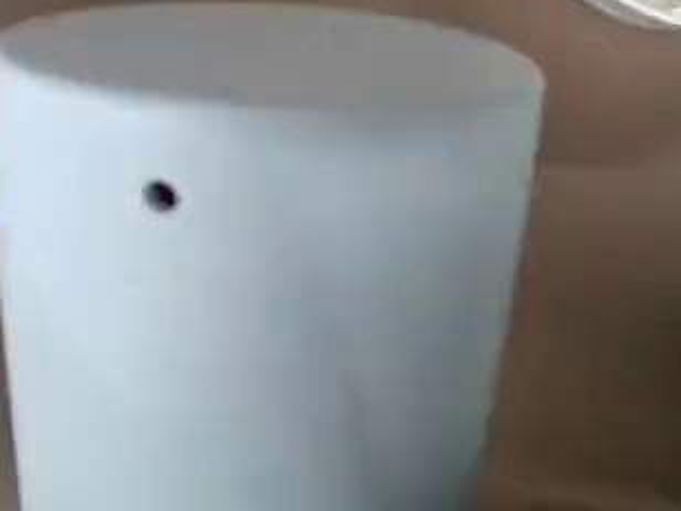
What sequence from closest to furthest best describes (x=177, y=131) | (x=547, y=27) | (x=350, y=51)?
1. (x=177, y=131)
2. (x=350, y=51)
3. (x=547, y=27)

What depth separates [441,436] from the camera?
0.093 m

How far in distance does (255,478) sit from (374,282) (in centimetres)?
2.4

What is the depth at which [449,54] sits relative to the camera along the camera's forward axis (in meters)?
0.094

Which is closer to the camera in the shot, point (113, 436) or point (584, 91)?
point (113, 436)

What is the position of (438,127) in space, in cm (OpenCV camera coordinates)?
(0.8, -1.1, 7.2)

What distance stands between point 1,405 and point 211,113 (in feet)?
0.863

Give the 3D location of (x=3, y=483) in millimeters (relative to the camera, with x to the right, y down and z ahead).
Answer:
(-119, 80, 299)

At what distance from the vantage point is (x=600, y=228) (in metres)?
0.299

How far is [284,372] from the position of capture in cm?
8.0

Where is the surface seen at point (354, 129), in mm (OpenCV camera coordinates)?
(1, -10, 69)

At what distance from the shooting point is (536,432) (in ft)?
0.982

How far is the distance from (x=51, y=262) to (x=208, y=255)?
0.017 metres

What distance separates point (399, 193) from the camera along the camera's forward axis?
0.241 ft

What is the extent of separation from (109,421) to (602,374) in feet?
0.800

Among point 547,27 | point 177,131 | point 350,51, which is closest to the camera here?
point 177,131

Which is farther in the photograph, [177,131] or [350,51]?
[350,51]

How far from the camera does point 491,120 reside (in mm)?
76

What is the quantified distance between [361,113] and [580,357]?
249 mm

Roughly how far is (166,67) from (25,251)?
0.90 inches

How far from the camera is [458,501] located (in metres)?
0.104

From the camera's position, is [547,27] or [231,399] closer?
[231,399]

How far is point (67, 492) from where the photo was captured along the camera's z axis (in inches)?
3.64
